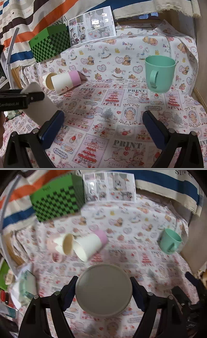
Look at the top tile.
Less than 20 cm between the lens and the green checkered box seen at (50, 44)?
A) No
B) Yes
A
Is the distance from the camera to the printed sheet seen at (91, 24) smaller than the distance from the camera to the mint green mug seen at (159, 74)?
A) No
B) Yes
A
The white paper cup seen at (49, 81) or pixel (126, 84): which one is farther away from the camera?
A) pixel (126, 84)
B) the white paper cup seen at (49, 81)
B
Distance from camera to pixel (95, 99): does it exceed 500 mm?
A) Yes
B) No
B
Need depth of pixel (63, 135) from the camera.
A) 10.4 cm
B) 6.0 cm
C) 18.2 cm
C
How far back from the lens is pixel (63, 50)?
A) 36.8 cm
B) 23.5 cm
A
